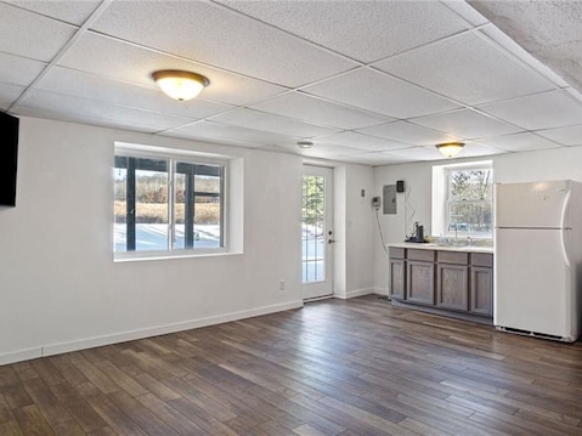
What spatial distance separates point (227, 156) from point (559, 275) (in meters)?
3.94

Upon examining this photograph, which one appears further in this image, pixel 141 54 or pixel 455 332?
pixel 455 332

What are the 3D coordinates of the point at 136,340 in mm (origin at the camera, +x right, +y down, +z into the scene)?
(-1586, 1272, 4546)

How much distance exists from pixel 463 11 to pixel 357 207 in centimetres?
521

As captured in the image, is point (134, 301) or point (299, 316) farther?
point (299, 316)

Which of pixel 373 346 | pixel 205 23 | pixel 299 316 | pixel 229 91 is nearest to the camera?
pixel 205 23

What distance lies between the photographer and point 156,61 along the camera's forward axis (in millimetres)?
2454

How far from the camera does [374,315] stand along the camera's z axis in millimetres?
5497

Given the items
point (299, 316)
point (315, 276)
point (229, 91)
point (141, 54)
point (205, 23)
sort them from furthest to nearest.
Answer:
1. point (315, 276)
2. point (299, 316)
3. point (229, 91)
4. point (141, 54)
5. point (205, 23)

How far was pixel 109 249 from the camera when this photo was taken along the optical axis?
14.6 ft

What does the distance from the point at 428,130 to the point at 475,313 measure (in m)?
2.47

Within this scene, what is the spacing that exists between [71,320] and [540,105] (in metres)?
4.49

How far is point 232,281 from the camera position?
210 inches

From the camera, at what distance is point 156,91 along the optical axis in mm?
3066

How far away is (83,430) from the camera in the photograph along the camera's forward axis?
2679 millimetres

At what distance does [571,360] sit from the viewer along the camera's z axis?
12.0 ft

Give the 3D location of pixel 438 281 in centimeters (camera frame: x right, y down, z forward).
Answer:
(195, 84, 549)

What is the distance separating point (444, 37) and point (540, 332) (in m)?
3.67

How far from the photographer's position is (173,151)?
16.1 feet

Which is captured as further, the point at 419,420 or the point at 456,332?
the point at 456,332

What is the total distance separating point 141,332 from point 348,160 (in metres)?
3.73

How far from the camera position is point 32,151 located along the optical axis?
3996 millimetres

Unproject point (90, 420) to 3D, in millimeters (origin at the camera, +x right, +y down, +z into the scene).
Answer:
(-1259, 1284, 2797)
